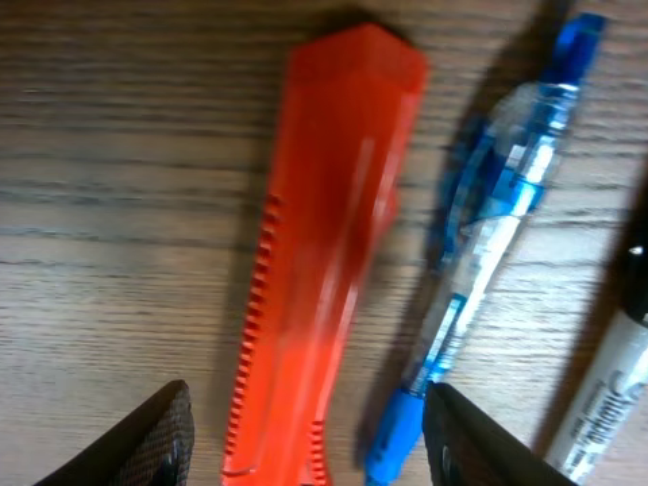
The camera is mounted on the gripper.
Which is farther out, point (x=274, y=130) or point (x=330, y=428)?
Point (x=330, y=428).
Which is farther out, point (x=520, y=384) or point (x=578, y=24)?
Point (x=520, y=384).
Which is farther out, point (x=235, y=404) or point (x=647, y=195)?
Point (x=235, y=404).
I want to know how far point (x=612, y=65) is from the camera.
81 mm.
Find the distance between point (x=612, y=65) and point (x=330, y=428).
119 mm.
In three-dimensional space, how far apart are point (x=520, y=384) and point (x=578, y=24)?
92 mm.
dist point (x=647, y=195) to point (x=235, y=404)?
109 mm.
